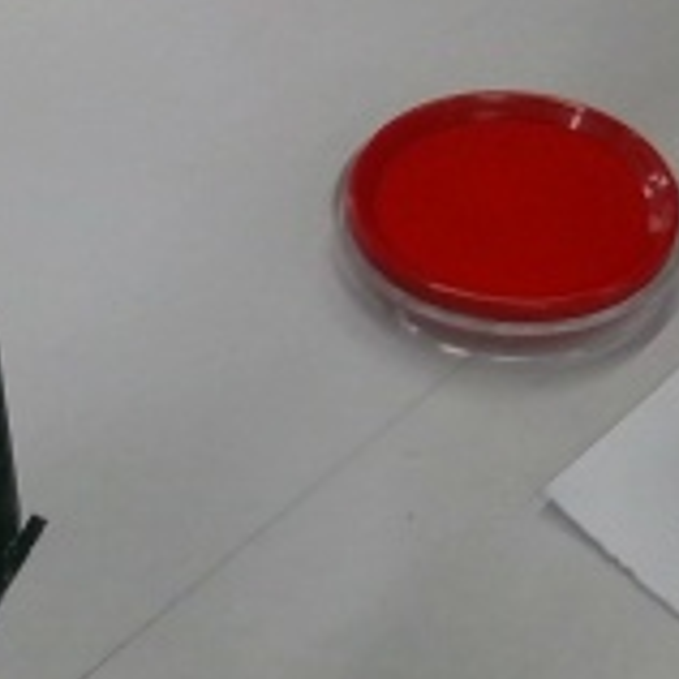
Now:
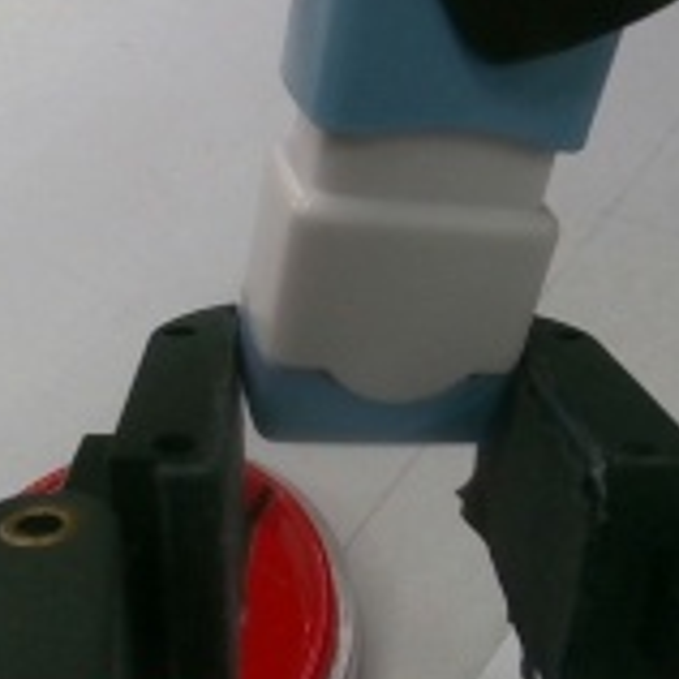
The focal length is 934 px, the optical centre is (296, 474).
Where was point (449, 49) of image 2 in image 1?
out of view
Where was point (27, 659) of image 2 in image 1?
on the gripper
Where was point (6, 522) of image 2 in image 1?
on the gripper
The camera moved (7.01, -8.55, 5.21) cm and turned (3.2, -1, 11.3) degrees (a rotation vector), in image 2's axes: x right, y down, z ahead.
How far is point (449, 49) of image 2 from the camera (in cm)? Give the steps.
Same point in image 1: out of view, so can't triangulate
Depth ≈ 8.4 cm
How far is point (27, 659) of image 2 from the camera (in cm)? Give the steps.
Same point in image 1: it moves with the camera, so can't triangulate
Depth ≈ 6.1 cm
